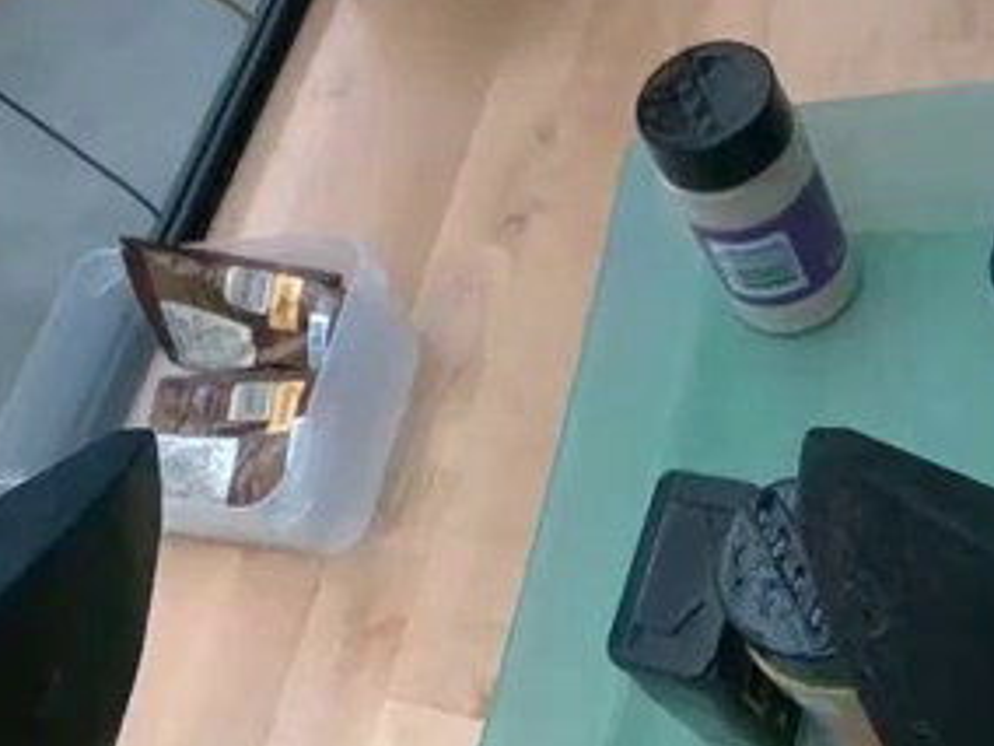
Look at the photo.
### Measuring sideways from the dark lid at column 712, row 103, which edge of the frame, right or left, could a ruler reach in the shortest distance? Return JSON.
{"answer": "right"}

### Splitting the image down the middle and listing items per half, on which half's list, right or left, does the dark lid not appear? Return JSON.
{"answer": "left"}

